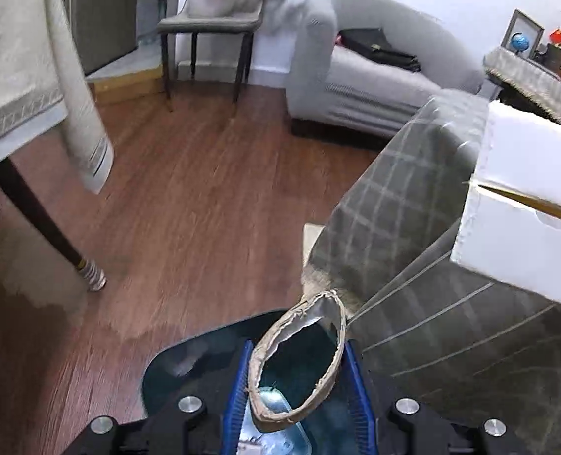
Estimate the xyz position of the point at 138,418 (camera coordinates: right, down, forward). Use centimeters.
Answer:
(-28.0, 35.0, 44.7)

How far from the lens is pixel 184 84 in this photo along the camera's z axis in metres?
1.494

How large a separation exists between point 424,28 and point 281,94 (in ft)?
2.672

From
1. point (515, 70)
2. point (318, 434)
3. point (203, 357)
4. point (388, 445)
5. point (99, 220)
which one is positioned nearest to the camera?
point (388, 445)

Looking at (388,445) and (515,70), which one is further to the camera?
(515,70)

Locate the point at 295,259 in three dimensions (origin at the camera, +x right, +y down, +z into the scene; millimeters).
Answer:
(37, 80, 769)

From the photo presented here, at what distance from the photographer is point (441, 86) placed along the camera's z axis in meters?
1.033

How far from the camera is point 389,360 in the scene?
23.6cm

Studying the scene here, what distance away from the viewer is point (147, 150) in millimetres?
1022

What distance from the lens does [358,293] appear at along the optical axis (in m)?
0.356

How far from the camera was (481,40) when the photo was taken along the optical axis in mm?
1214

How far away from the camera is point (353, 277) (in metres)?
0.349

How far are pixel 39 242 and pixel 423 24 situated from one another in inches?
69.15

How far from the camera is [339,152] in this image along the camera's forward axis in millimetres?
1167

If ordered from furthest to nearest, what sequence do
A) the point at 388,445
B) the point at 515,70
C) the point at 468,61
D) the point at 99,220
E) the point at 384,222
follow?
the point at 515,70, the point at 468,61, the point at 99,220, the point at 384,222, the point at 388,445

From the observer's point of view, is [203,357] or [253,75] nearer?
[203,357]

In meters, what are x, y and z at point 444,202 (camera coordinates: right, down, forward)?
(0.132, -0.024, 0.222)

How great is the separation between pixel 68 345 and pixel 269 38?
5.245ft

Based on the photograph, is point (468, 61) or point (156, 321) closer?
point (156, 321)

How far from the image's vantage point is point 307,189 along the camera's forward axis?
0.972m

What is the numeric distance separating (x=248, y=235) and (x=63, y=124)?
550 millimetres

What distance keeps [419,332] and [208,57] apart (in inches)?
68.19

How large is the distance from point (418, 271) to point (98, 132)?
0.456m
